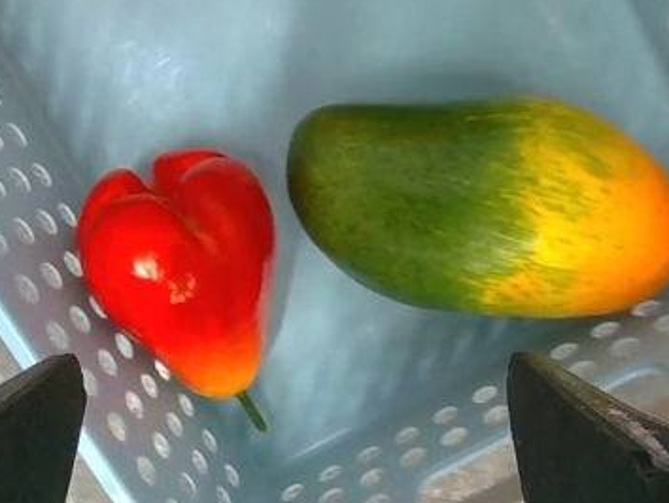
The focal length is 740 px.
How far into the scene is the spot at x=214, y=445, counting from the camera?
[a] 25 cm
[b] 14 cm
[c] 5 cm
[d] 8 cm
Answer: a
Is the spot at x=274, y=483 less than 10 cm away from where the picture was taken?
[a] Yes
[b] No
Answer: b
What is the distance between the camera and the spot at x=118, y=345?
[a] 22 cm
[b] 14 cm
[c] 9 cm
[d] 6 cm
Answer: a
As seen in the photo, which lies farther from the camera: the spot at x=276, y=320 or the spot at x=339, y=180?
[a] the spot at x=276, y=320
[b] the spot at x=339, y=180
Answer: a
